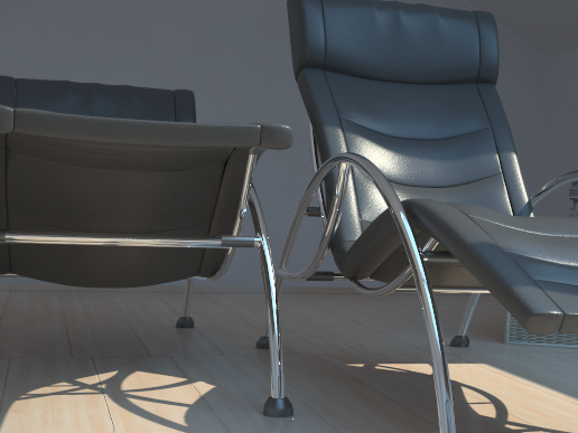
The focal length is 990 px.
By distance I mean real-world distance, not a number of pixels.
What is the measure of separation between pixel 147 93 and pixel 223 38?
192 centimetres

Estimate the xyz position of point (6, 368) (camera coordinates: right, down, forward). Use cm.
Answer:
(-84, 46, 304)

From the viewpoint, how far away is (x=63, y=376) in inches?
115

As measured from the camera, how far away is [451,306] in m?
5.37

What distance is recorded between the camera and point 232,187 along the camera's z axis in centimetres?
276

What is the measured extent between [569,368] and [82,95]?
79.7 inches

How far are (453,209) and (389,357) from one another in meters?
1.35

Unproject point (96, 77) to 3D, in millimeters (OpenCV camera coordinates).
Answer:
(-1029, -745, 5552)

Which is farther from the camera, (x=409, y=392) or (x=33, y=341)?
(x=33, y=341)

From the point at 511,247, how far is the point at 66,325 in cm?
249

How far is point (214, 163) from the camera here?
8.71ft

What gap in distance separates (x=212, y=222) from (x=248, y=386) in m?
0.48

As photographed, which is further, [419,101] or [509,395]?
[419,101]

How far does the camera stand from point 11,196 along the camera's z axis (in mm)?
2703

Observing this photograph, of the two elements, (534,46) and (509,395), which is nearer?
(509,395)

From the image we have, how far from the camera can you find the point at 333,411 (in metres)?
2.52

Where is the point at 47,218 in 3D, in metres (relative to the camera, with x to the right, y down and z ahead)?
(-0.65, 0.01, 2.77)

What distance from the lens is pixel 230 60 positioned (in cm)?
572

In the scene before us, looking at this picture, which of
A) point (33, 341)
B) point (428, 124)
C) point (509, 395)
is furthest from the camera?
point (33, 341)

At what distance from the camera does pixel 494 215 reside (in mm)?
2238

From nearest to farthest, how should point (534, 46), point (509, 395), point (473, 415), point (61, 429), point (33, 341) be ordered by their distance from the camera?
point (61, 429)
point (473, 415)
point (509, 395)
point (33, 341)
point (534, 46)

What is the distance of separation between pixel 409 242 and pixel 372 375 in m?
1.00

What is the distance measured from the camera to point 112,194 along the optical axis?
2673mm
